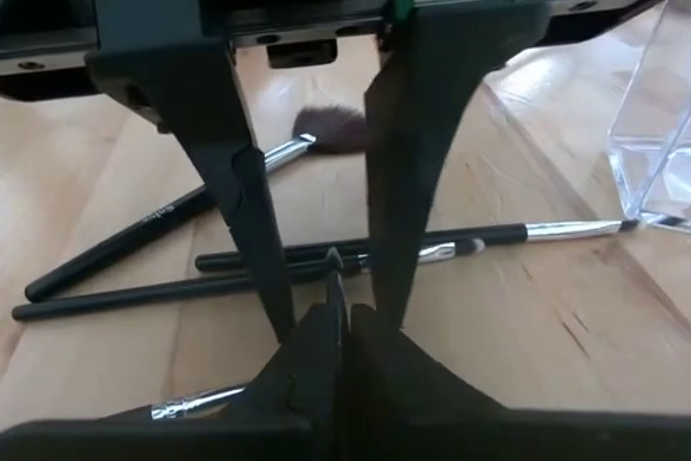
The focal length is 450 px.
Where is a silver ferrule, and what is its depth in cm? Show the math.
Position in the image: (546, 231)
Opposite edges: (529, 233), (620, 227)
Size in the image = √((620 − 529)² + (233 − 227)²) = 91 px
True size ≈ 2.9 cm
Distance = focal length × true size ÷ size in the image = 450 × 2.9 ÷ 91 = 14.3 cm
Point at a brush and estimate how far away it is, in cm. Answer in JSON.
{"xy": [328, 127], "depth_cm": 20.7}
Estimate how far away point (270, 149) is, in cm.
19.2
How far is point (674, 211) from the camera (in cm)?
15.1
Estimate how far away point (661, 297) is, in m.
0.126
